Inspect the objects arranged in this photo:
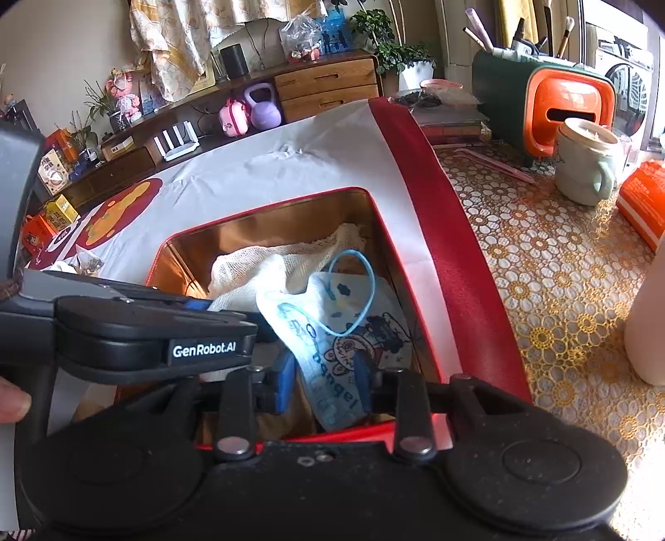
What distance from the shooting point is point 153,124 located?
1.418m

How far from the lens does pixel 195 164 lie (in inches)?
19.77

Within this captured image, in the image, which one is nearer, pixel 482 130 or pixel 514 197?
pixel 514 197

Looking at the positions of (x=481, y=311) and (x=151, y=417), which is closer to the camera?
(x=151, y=417)

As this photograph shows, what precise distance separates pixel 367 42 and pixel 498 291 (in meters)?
1.601

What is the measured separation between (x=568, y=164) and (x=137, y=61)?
2.022 metres

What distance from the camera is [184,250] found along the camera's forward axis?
0.791 feet

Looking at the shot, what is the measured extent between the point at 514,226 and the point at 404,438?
0.855 ft

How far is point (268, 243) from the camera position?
25.2 cm

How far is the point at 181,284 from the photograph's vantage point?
244 mm

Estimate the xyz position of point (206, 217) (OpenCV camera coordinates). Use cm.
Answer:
(-15.0, -8.1, 35.9)

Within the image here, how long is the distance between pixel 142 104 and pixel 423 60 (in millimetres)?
1641

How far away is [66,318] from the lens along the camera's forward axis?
6.4 cm

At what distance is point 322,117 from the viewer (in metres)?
0.462

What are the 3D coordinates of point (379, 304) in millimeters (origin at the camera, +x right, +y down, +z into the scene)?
(34, 14, 198)

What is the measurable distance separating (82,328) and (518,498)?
10.8cm

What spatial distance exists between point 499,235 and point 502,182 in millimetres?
97

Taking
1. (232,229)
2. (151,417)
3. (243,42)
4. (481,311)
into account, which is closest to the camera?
(151,417)

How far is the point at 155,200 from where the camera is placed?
442 mm

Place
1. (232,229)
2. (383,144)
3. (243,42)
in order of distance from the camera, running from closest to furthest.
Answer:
(232,229) < (383,144) < (243,42)

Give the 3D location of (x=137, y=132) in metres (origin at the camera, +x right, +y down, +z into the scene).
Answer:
(-1.119, -0.888, 1.426)

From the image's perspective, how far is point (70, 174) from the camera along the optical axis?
1.530m

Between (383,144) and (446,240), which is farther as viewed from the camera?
(383,144)
